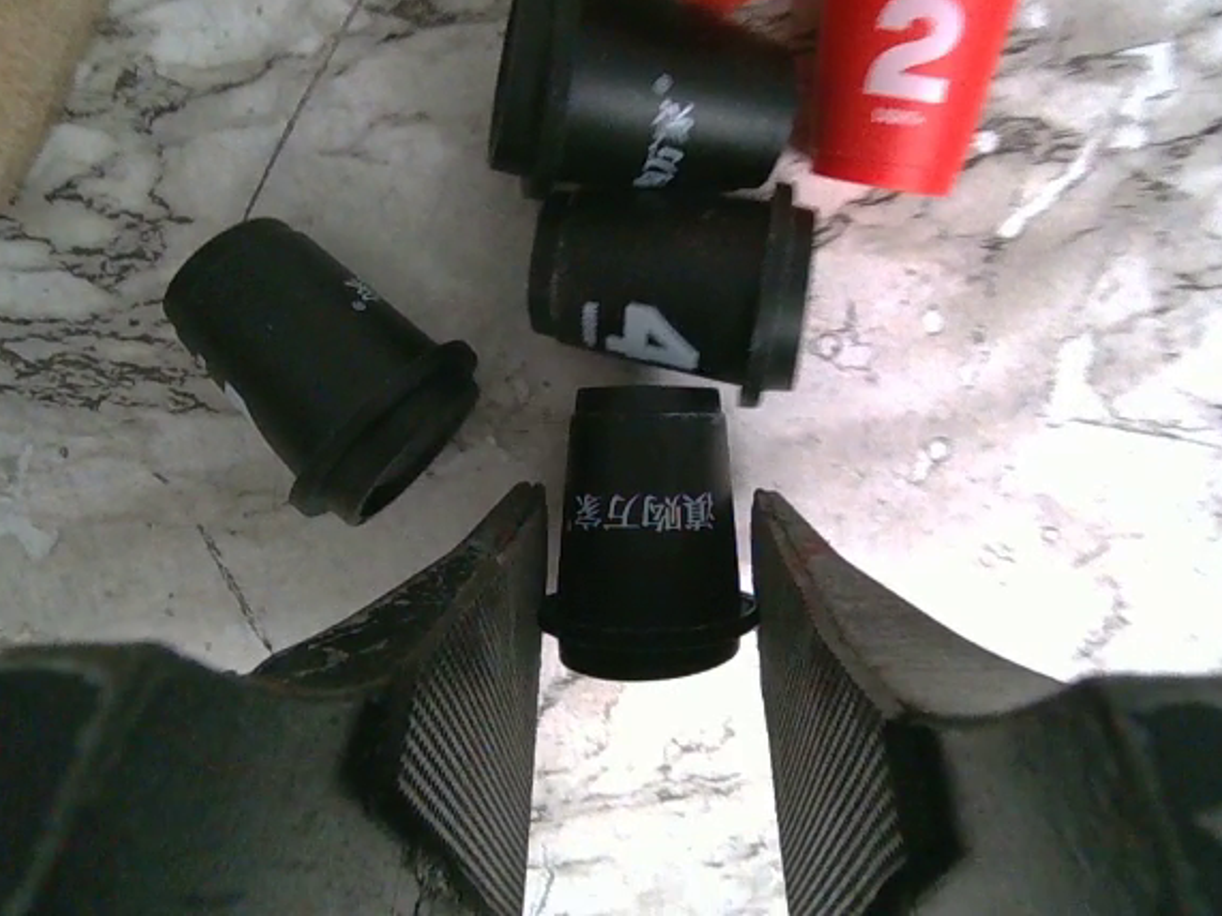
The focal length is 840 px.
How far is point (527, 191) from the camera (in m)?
0.126
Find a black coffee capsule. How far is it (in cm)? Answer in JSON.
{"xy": [354, 397], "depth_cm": 12.2}
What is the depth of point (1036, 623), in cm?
17.1
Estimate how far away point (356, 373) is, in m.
0.123
